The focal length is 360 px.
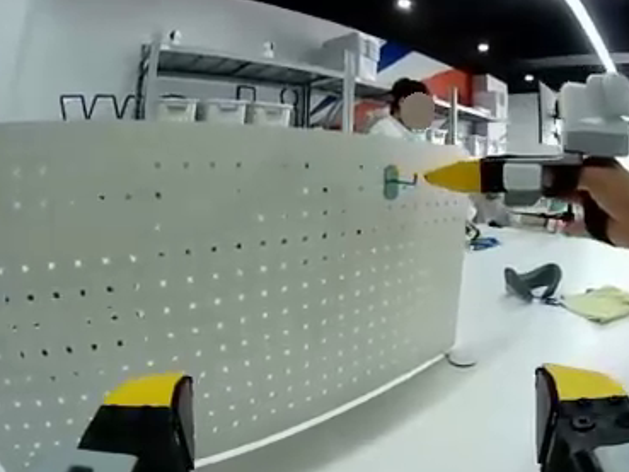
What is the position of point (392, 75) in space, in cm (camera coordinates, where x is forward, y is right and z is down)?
(371.7, 85.9, -180.7)

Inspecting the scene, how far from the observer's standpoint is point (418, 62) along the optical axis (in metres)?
3.955

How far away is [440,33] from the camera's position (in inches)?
151.60

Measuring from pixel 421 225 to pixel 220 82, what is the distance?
2.640 meters

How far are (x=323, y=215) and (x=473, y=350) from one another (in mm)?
433

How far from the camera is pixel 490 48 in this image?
411.5cm

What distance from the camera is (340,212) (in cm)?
41.0

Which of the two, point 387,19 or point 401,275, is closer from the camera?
point 401,275

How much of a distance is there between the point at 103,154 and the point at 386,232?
1.124 feet

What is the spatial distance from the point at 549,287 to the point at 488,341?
35.1 centimetres

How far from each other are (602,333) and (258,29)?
317.1cm

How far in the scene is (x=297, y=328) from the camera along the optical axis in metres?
0.402

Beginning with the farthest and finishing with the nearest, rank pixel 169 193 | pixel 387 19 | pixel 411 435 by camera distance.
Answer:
pixel 387 19 → pixel 411 435 → pixel 169 193

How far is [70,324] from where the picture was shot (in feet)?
0.850

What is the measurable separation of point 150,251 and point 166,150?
8.8 cm

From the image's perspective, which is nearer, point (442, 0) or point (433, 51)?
point (442, 0)

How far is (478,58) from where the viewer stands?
14.221ft

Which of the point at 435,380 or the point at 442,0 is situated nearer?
the point at 435,380

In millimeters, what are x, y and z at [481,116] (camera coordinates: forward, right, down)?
(3863, 2009, -1438)

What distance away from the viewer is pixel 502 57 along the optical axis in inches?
170.19

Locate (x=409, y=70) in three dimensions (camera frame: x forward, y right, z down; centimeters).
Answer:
(387.4, 111.0, -197.2)

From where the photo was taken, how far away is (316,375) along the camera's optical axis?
1.412ft

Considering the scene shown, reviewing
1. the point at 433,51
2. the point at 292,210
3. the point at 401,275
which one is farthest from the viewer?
the point at 433,51
